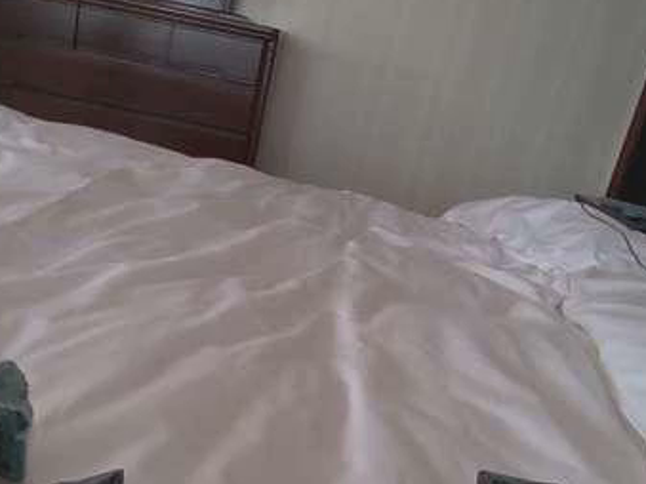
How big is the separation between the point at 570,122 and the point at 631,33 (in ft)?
1.39

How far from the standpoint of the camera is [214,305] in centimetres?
68.9

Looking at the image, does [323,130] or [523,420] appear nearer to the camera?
[523,420]

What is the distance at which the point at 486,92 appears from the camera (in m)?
3.37

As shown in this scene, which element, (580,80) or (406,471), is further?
(580,80)

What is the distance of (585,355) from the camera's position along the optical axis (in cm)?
76.9

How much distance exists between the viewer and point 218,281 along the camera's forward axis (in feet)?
2.50

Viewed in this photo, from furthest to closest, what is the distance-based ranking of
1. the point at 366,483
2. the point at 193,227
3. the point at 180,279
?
the point at 193,227, the point at 180,279, the point at 366,483

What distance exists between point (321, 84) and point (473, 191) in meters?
0.83

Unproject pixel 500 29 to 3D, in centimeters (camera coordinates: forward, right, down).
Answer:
(330.3, 74.2, -89.1)

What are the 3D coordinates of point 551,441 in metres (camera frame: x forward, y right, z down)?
(0.556, 0.170, 0.149)

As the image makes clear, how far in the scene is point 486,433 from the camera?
55.8 centimetres

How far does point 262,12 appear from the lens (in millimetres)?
3269

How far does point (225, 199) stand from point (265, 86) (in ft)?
5.99

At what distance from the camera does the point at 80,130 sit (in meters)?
1.38

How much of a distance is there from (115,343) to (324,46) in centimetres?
290.4

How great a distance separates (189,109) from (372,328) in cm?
230.7

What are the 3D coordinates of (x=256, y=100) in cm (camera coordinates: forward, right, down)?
(289.3, -25.8, -53.7)

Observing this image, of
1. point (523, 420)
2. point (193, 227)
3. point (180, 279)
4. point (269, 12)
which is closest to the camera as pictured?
point (523, 420)

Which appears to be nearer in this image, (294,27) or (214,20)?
(214,20)

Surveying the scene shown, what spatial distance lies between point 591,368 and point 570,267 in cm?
42.7

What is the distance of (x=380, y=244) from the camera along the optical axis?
1.14 metres

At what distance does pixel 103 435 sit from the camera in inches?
17.46
